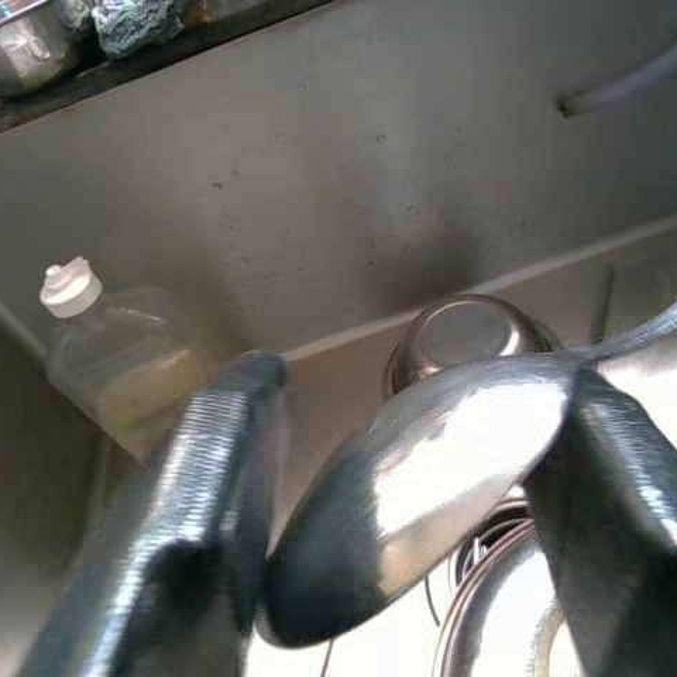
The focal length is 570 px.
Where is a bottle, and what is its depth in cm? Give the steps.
Pixel: (126, 358)
Opposite edges: (68, 396), (162, 291)
Size in the image = sqrt((162 - 68)^2 + (396 - 291)^2) = 141 px
Real size ≈ 8.2 cm
Depth = focal length * real size / size in the image = 570 * 8.2 / 141 = 33.1 cm
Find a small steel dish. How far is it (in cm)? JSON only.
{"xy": [13, 48], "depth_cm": 27.1}
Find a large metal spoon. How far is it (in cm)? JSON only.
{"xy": [405, 487], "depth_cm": 7.2}
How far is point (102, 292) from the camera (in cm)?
30.6
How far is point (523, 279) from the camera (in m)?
0.418
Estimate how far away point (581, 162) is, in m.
0.364
